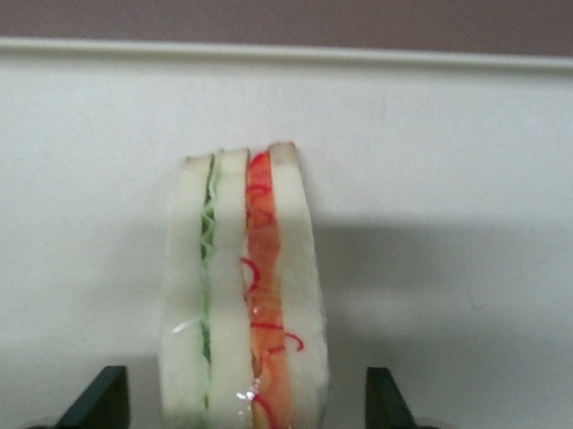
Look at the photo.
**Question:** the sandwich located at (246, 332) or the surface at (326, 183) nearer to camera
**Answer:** sandwich located at (246, 332)

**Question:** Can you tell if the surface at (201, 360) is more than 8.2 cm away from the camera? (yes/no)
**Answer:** Yes

